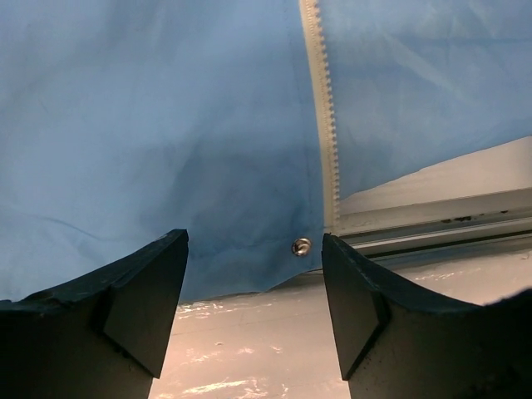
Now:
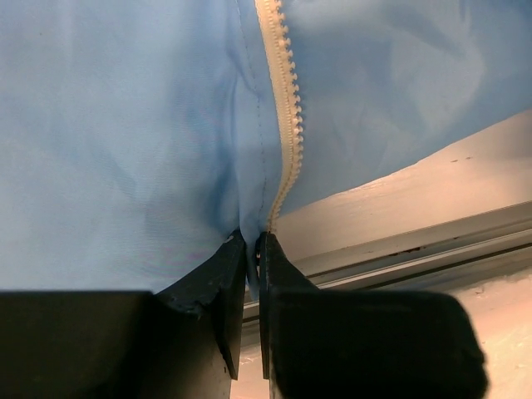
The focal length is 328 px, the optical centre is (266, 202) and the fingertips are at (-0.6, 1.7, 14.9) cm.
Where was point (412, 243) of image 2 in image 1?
[465, 211]
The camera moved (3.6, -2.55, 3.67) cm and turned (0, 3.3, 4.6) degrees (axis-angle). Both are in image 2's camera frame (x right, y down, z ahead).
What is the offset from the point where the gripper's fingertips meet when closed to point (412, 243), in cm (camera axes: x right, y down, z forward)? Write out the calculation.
Match in image 1: (465, 211)
Lens distortion: small
Corrected for the turn = (465, 211) rotated by (0, -3.3, -4.6) degrees = (440, 196)
Disparity in y = 196 - 243 = -47 px
Pixels from centre = 196 - 202 = -6 px
Depth = (focal length · move down - pixels from centre · move ahead) / disparity = (328 · (-2.55) - (-6) · 3.67) / (-47) = (-836.4 - (-22.02)) / (-47) = -814.38 / (-47) = 17.3 cm
Right of the camera = (x - centre x) · depth / focal length = (412 - 266) · 17.3 / 328 = 7.7 cm
Down from the camera = (y - centre y) · depth / focal length = (243 - 202) · 17.3 / 328 = 2.2 cm
Offset = (right, down, depth) - fingertips = (7.7, 2.2, 17.3) - (-0.6, 1.7, 14.9) = (8.3, 0.5, 2.4) cm
Between the fingers? no
